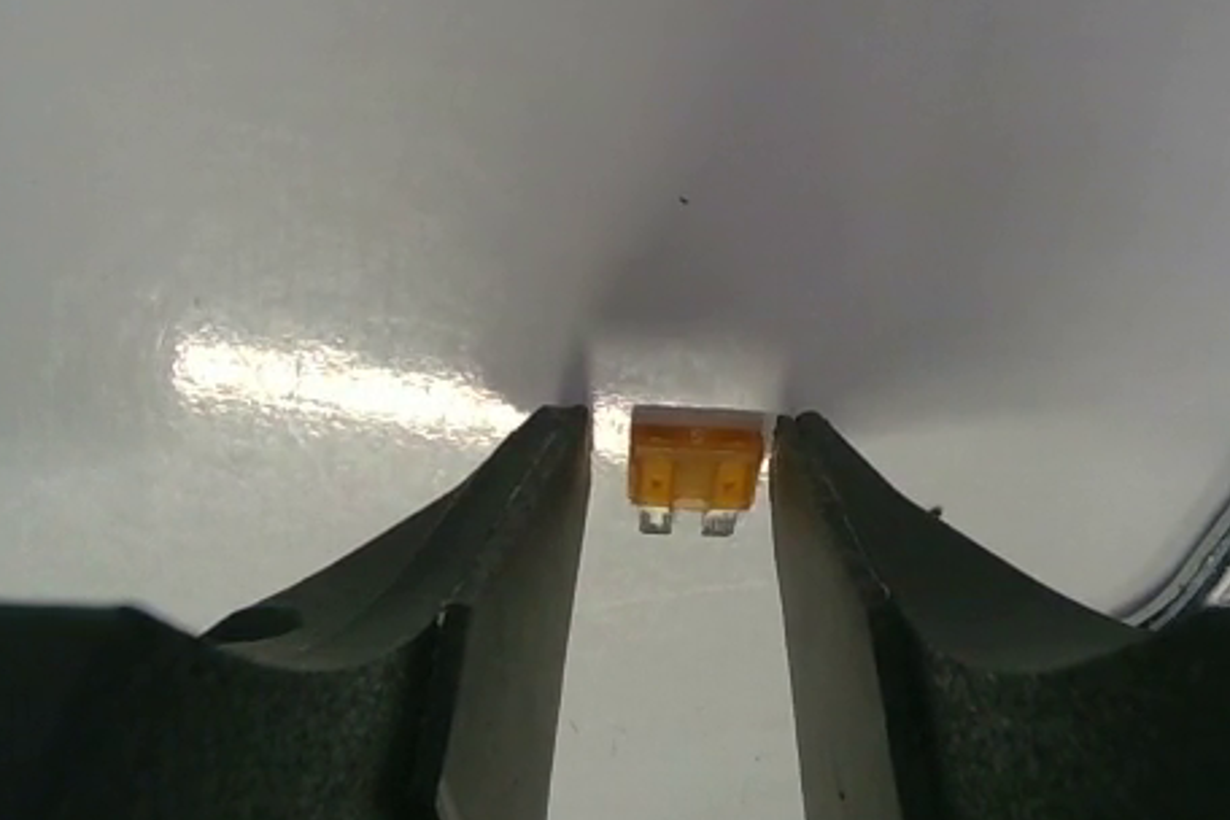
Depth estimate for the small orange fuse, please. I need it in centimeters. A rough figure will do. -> Roughly 15 cm.
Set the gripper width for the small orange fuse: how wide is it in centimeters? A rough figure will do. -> 2 cm or so.
